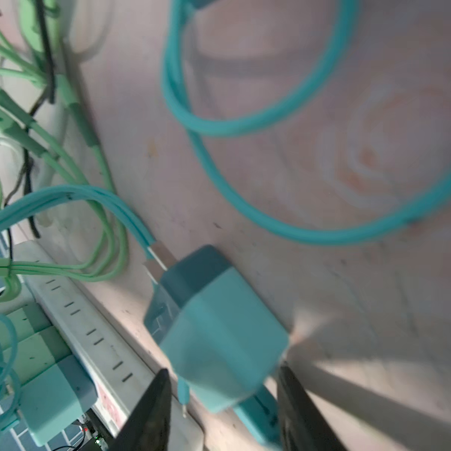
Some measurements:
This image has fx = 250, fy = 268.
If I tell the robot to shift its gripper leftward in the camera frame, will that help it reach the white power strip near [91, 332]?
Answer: yes
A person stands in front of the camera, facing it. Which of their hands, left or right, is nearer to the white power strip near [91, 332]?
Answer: right
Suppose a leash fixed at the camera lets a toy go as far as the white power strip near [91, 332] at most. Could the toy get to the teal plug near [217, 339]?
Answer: yes
